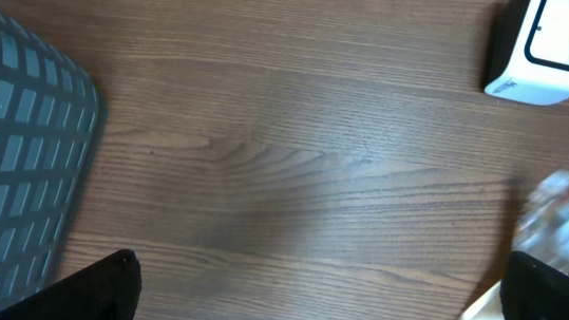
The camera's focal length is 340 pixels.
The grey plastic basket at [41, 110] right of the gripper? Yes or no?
No
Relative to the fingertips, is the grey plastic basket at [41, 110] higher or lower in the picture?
Higher
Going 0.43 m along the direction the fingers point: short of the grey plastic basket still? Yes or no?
No
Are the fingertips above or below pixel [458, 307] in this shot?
Above
